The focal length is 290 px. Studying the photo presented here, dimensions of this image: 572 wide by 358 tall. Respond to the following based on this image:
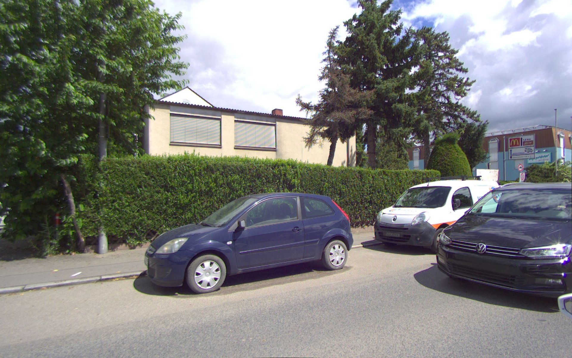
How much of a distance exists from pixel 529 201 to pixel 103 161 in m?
9.22

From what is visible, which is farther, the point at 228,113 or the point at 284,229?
the point at 228,113

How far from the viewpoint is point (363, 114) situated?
1157 centimetres

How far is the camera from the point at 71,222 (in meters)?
6.43

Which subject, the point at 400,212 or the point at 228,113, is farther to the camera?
the point at 228,113

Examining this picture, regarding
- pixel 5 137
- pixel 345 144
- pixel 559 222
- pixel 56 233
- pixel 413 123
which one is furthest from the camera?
pixel 345 144

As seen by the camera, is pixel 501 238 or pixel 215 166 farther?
pixel 215 166

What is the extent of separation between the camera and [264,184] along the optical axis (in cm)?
876

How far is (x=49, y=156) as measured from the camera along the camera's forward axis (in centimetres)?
579

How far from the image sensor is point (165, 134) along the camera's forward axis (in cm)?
1621

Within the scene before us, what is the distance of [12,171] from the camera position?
583cm

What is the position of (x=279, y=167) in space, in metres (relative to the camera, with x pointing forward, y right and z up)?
(8.93, -0.27, 0.39)

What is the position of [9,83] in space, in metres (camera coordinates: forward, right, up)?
(5.91, -5.62, 1.89)

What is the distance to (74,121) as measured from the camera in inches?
284

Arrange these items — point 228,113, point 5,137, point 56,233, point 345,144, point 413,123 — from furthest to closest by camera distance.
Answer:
point 345,144, point 228,113, point 413,123, point 56,233, point 5,137

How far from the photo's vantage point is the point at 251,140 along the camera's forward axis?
1890cm

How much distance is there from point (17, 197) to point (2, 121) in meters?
2.49

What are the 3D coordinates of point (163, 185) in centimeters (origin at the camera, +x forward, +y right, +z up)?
(739, -314, -11)

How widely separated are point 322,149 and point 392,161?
74.3 feet

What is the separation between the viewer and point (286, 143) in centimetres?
2016

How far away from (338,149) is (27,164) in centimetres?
1916

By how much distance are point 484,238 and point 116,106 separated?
970 centimetres

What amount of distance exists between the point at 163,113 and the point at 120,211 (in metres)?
10.6
